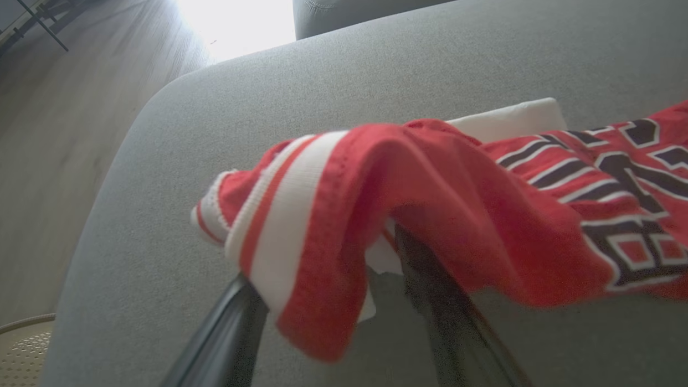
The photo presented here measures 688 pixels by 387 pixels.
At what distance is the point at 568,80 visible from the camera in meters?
0.21

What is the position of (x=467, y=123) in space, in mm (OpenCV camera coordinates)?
(75, -43, 165)

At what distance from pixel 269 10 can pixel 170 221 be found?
4.302 ft

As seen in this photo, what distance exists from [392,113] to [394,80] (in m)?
0.04

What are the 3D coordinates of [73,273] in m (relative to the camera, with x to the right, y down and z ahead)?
(-0.239, 0.071, 0.226)

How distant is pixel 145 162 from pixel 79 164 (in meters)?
0.91

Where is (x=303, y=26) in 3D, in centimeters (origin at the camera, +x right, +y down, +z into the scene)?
(-7.4, -30.6, 48.2)

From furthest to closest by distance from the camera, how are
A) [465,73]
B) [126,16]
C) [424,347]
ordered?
[126,16] → [465,73] → [424,347]

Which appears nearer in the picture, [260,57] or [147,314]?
[147,314]

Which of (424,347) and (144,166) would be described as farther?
(144,166)

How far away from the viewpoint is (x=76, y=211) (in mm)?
760

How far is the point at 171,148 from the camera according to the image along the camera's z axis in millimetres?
267

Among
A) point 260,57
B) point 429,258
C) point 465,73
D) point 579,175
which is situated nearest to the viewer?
point 429,258

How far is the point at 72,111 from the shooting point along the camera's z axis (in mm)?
1029

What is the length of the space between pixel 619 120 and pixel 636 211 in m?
0.12

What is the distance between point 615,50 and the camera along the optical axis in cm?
21.8

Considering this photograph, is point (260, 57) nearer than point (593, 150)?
No

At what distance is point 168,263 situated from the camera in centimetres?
19.7

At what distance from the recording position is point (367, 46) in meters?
0.29

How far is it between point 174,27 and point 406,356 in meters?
1.67

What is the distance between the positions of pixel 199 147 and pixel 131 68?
4.156 ft

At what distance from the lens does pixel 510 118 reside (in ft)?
0.52

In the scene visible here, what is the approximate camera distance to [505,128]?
0.523ft
